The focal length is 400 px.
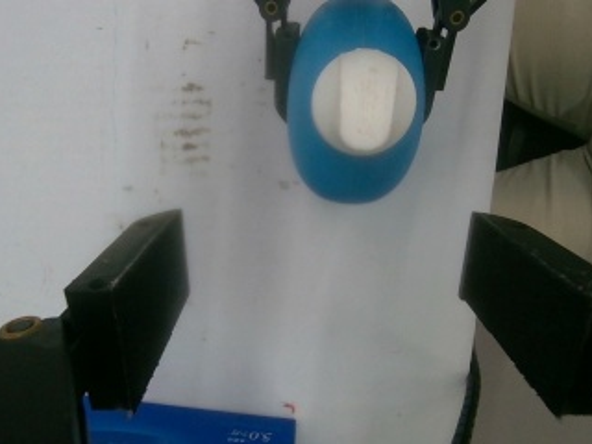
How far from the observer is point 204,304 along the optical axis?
12.92 inches

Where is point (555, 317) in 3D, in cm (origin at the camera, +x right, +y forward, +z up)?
(4.7, 7.3, -1.7)

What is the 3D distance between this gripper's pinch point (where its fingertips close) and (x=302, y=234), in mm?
207

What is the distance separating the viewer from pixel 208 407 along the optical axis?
1.114 ft

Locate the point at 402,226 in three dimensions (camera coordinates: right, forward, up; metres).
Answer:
(0.084, 0.319, -0.004)

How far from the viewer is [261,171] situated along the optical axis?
1.031 ft

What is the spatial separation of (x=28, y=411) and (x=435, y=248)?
12.08 inches

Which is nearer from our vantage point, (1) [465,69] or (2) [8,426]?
(2) [8,426]

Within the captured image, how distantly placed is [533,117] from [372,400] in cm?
41.0

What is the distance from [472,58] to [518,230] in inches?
10.31

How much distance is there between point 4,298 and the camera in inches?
12.98

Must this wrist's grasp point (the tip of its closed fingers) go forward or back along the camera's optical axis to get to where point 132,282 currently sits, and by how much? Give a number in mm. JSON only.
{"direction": "back", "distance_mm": 36}

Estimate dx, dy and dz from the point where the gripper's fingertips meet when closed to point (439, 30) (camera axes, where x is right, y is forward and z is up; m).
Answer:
(0.049, 0.045, 0.081)

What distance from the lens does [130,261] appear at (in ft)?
0.254

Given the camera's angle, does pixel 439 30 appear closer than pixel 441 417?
Yes

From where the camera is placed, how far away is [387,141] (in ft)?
0.408

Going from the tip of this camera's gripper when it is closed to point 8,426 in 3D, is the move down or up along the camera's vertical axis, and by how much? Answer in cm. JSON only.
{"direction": "down", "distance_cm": 1.9}

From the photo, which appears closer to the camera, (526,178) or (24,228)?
(24,228)

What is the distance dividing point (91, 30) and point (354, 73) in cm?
27.2

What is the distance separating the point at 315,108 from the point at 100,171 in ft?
0.811

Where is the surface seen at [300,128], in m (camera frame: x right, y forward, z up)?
(0.002, 0.149, 0.035)

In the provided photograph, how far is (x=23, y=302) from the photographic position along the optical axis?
330mm

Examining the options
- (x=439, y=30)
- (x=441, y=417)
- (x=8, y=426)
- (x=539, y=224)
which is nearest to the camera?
(x=8, y=426)

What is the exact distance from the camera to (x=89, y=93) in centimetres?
30.8

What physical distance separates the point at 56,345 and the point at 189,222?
0.263 m

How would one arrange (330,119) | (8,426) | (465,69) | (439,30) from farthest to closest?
(465,69), (439,30), (330,119), (8,426)

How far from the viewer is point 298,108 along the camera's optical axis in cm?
14.7
